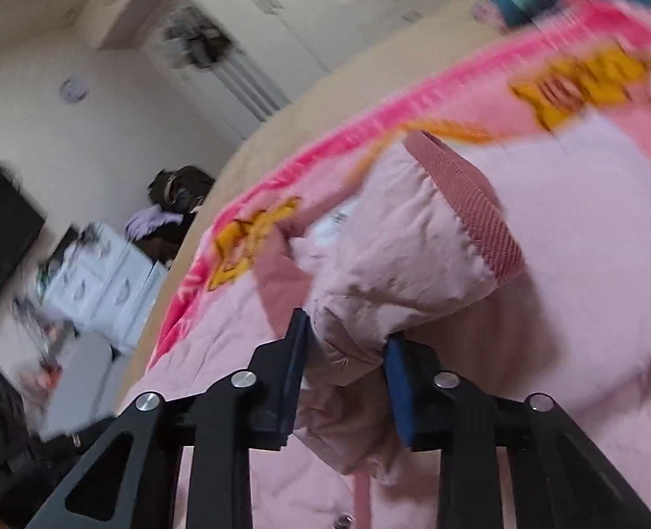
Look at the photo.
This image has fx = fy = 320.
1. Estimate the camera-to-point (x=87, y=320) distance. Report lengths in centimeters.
116 centimetres
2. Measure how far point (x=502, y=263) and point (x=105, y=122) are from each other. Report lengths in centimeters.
279 centimetres
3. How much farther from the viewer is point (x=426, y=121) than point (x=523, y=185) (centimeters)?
22 centimetres
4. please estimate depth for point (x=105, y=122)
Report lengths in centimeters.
191 centimetres
